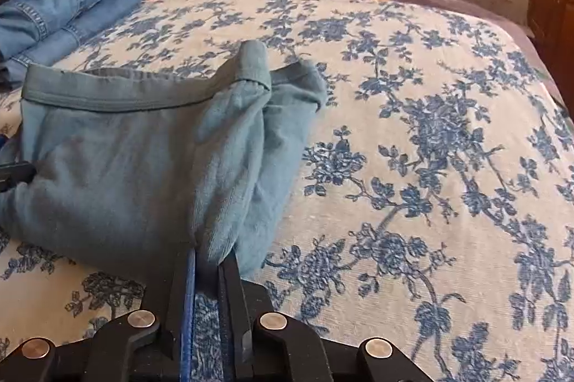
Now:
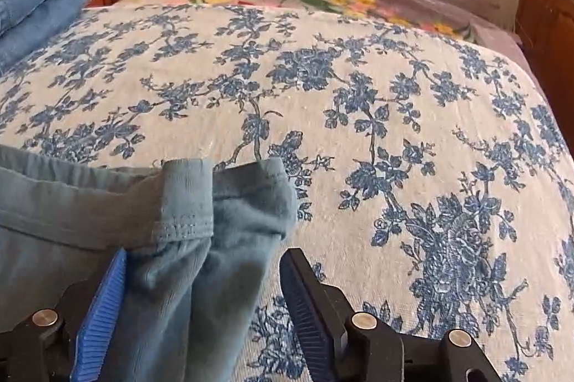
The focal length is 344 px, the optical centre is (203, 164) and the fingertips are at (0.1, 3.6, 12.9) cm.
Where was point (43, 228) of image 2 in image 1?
[151, 103]
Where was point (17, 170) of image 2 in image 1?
[122, 77]
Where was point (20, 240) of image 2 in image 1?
[131, 117]
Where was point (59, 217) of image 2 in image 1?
[164, 95]
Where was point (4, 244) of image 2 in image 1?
[117, 121]
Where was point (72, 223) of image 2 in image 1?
[176, 96]
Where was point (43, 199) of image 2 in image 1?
[148, 88]
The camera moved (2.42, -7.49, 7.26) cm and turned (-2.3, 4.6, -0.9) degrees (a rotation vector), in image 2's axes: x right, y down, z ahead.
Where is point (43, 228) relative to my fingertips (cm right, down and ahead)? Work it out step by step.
Same point in image 1: (151, 103)
Lens distortion: large, but it mostly cancels out here
With the camera's turn undone = (151, 103) rotated by (2.3, -4.6, 0.9) degrees = (123, 87)
Shift in y = 87 − 228 = -141 px
Pixels from centre = 87 − 164 = -77 px
Depth = (focal length × move down − pixels from centre × move ahead) ÷ shift = (344 × (-7.49) − (-77) × 7.26) ÷ (-141) = (-2576.56 − (-559.02)) ÷ (-141) = -2017.54 ÷ (-141) = 14.3 cm
Right of the camera ≈ -7.3 cm
Down from the camera ≈ 2.9 cm
Offset = (right, down, depth) − fingertips = (-7.3, 2.9, 14.3) − (0.1, 3.6, 12.9) = (-7.4, -0.7, 1.4) cm
Between the fingers? no
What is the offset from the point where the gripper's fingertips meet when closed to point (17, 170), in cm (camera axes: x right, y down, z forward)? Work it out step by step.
Same point in image 1: (122, 77)
Lens distortion: large, but it mostly cancels out here
With the camera's turn undone = (122, 77) rotated by (2.3, -4.6, 0.9) degrees = (93, 58)
Shift in y = 58 − 170 = -112 px
Pixels from centre = 58 − 164 = -106 px
Depth = (focal length × move down − pixels from centre × move ahead) ÷ shift = (344 × (-7.49) − (-106) × 7.26) ÷ (-112) = (-2576.56 − (-769.56)) ÷ (-112) = -1807 ÷ (-112) = 16.1 cm
Right of the camera ≈ -9.7 cm
Down from the camera ≈ 0.3 cm
Offset = (right, down, depth) − fingertips = (-9.7, 0.3, 16.1) − (0.1, 3.6, 12.9) = (-9.8, -3.3, 3.2) cm
Between the fingers? no
